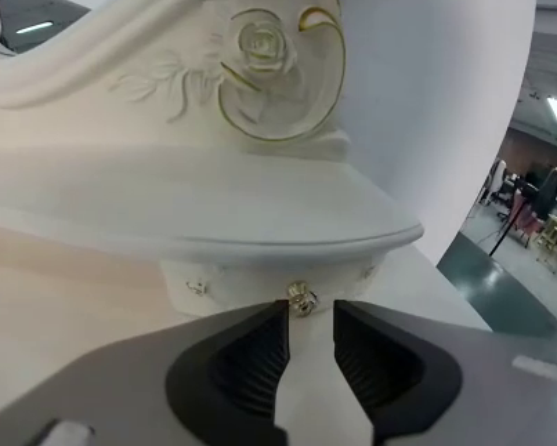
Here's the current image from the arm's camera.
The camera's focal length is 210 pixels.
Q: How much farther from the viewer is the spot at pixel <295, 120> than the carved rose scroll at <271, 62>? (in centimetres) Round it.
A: Looks like 5 cm.
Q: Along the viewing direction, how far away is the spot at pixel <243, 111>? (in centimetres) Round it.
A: I'd estimate 17 cm.
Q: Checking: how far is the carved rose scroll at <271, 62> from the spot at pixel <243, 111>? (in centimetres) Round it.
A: That's roughly 5 cm.
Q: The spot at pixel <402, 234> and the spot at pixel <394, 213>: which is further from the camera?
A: Probably the spot at pixel <394, 213>.
